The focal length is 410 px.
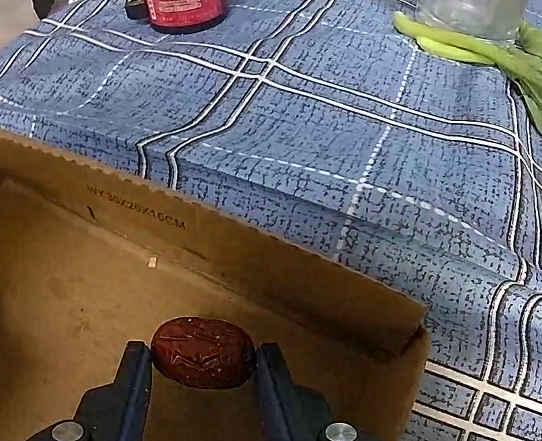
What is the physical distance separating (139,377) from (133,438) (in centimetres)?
1.9

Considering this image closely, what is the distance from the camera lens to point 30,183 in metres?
0.163

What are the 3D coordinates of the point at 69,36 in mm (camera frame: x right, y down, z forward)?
(-134, -131, 241)

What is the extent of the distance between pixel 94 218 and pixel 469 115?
0.194m

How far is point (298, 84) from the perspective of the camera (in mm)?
218

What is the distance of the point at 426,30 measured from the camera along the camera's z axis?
239 millimetres

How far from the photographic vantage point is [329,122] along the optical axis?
0.654 ft

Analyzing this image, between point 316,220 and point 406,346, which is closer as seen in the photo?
point 406,346

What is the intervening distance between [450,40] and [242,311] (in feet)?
0.712

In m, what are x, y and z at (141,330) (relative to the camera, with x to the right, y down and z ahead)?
(-0.045, 0.039, 0.136)

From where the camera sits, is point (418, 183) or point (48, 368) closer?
point (48, 368)

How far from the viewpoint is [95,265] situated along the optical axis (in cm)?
15.0

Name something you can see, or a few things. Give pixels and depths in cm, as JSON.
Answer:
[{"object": "open cardboard box", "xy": [272, 267], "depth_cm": 12.2}, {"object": "wrinkled red date", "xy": [203, 352], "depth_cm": 10.9}]

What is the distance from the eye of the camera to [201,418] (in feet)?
0.392

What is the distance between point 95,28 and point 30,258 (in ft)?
0.619

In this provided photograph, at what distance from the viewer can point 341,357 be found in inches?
5.19

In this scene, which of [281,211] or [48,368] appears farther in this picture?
[281,211]

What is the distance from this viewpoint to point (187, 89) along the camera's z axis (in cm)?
21.5
